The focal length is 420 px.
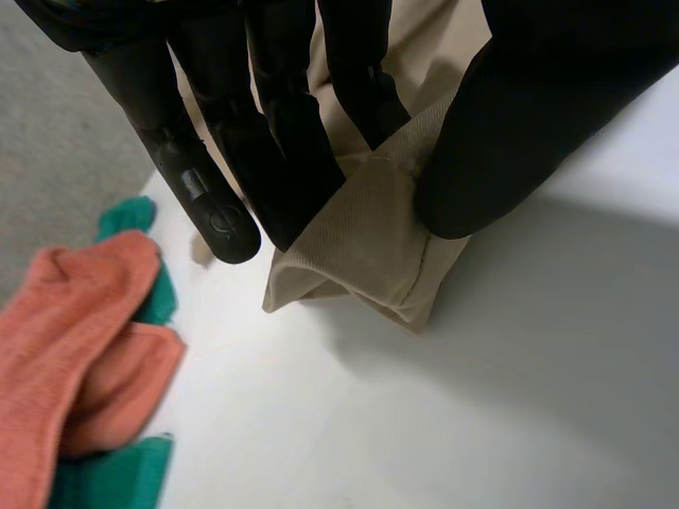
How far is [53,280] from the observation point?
35.7cm

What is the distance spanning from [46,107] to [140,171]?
5.06 inches

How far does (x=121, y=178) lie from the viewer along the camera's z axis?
57.9cm

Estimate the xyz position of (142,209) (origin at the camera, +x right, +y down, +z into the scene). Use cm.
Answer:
(-23.2, -5.7, 48.6)

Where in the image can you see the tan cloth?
[372,245]

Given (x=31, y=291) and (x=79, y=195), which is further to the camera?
(x=79, y=195)

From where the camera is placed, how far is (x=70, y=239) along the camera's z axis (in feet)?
1.87

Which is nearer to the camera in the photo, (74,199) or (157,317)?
(157,317)

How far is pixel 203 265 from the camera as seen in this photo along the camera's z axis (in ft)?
1.02

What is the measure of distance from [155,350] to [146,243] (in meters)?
0.14

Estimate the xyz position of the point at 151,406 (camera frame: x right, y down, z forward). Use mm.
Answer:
(-117, 92, 257)

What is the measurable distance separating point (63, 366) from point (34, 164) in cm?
37.6

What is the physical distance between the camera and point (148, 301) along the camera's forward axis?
0.33m

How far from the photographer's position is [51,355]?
28.8cm

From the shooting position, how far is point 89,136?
544 mm

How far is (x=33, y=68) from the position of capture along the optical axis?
0.49 meters

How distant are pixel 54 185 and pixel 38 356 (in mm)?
337

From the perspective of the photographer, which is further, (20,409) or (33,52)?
(33,52)
